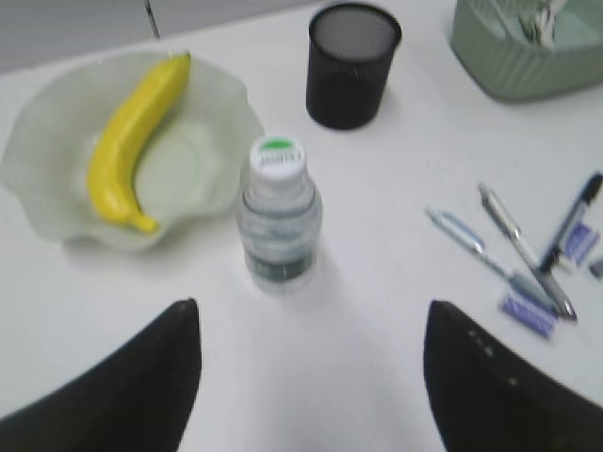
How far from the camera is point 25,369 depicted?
1.167ft

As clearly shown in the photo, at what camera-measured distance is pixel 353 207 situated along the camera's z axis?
0.429 meters

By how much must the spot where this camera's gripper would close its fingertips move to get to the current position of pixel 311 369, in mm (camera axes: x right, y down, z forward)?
(5, 89, 241)

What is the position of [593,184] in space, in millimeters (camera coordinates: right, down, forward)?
(271, -23, 435)

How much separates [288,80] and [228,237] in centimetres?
19.6

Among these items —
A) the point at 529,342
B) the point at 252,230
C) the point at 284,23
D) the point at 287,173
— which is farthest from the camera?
the point at 284,23

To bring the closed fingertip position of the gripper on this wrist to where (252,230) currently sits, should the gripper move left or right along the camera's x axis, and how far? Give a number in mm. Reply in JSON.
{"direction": "left", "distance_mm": 34}

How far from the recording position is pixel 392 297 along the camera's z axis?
390mm

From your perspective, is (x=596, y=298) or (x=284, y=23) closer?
(x=596, y=298)

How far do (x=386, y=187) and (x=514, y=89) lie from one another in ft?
0.554

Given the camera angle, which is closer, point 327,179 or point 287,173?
point 287,173

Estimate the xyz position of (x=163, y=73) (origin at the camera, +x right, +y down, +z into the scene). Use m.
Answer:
(-0.127, -0.124, 0.428)

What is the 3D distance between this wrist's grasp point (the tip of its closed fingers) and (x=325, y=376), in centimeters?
25.7

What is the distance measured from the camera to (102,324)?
37.3cm

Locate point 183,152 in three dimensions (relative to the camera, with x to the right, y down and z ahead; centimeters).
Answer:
(-11.5, -5.5, 45.0)

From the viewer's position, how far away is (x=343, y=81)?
0.411m

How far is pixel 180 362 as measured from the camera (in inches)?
4.03

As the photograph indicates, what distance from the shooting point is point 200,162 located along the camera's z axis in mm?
445

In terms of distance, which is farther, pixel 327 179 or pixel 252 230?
pixel 327 179

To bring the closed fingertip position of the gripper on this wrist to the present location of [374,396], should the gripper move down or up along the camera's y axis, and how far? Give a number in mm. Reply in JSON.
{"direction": "down", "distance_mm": 107}

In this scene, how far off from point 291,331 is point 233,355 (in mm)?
49

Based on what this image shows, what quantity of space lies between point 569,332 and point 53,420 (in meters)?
0.408

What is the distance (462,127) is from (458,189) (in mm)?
76

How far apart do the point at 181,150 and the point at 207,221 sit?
8.3cm

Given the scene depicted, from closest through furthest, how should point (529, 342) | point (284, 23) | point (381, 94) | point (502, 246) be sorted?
point (529, 342)
point (502, 246)
point (381, 94)
point (284, 23)

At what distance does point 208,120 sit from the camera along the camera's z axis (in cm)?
45.7

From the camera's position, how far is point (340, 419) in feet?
1.134
